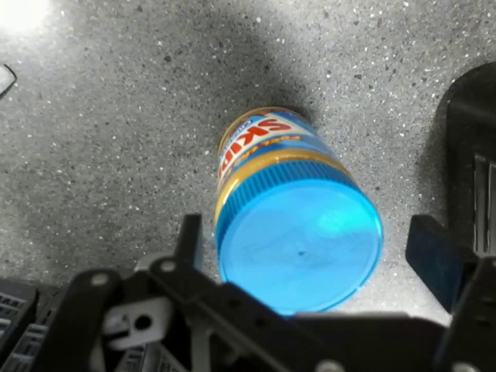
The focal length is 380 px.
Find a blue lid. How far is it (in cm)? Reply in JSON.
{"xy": [299, 237], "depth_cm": 15.6}
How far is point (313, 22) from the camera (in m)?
0.247
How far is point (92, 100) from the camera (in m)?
0.262
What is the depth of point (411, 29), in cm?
25.1
